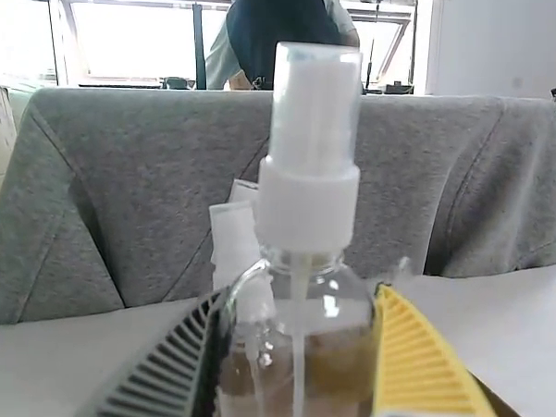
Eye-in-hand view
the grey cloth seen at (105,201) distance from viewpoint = 0.347m
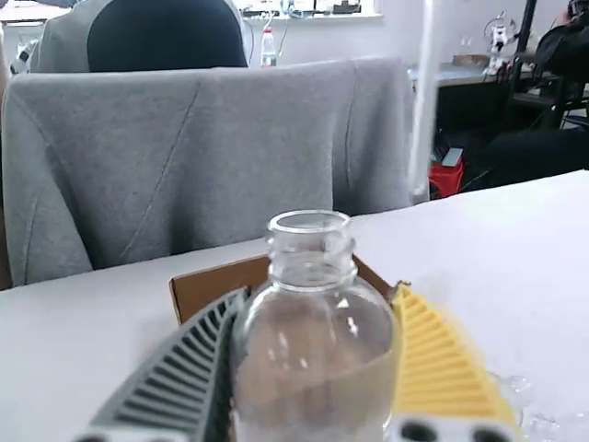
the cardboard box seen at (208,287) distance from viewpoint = 0.356m
